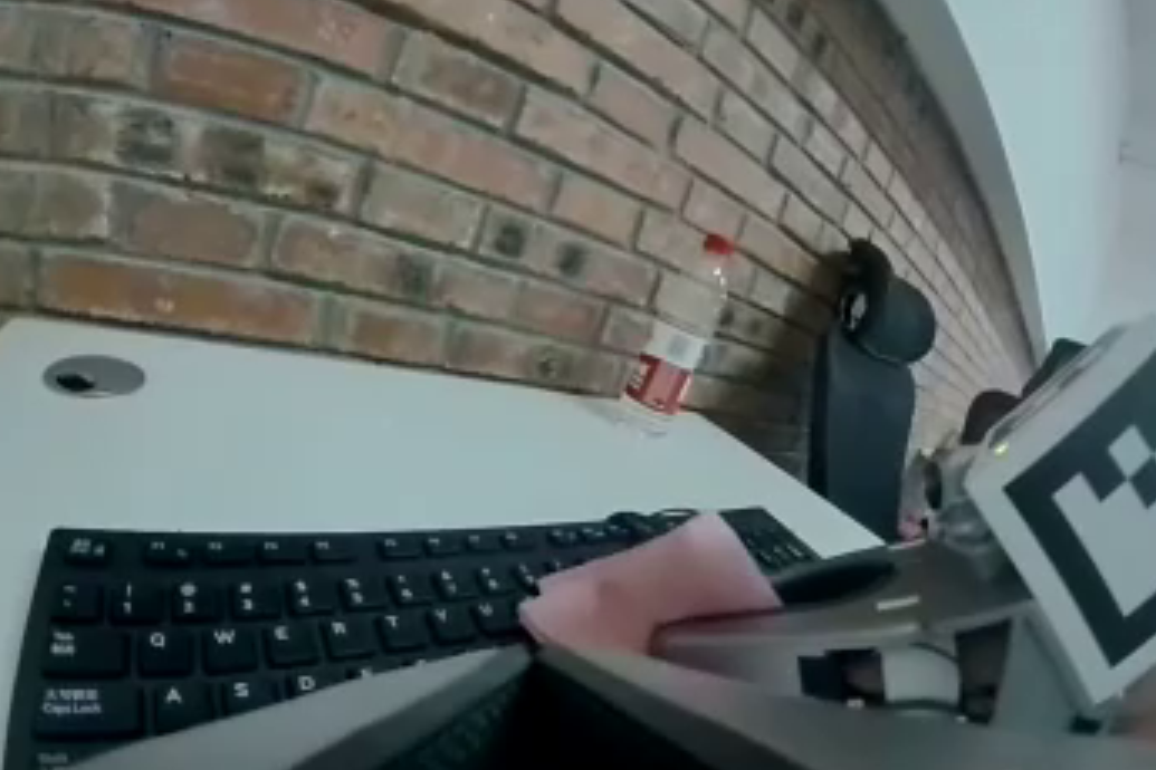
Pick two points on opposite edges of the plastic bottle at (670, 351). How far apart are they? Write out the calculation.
Actual size ≈ 21.9 cm
Edge pixels: (643, 430), (712, 235)
Size in pixels = √((712 - 643)² + (430 - 235)²) = 207 px
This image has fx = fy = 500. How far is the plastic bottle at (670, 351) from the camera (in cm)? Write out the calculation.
Depth = focal length · actual size / size in pixels = 500 · 21.9 / 207 = 52.9 cm
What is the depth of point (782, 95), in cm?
56.0
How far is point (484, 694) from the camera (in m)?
0.087
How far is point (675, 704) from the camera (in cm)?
7.9
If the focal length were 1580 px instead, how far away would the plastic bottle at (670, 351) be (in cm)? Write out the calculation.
Depth = focal length · actual size / size in pixels = 1580 · 21.9 / 207 = 167.2 cm
